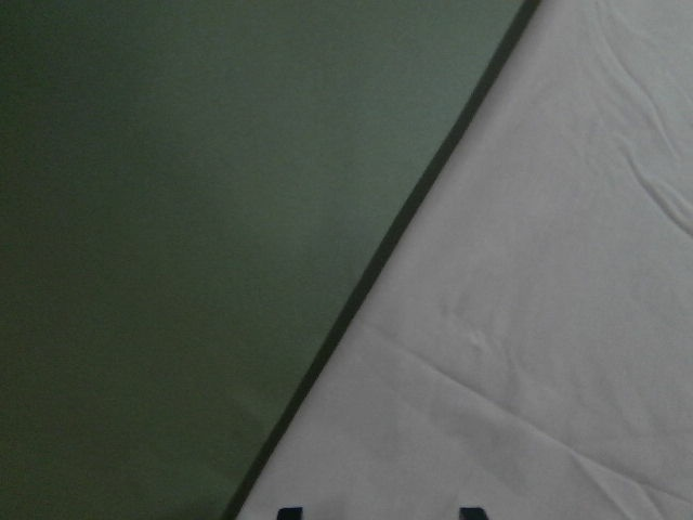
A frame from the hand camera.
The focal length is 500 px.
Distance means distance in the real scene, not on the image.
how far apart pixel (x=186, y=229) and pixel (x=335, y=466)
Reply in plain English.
My estimate is 100mm.
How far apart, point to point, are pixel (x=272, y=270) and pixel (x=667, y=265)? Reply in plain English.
The distance is about 185mm.
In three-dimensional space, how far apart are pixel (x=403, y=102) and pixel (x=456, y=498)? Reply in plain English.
About 157mm.
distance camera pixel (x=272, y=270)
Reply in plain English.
Its depth is about 181mm.
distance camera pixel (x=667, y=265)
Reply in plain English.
Maybe 235mm.
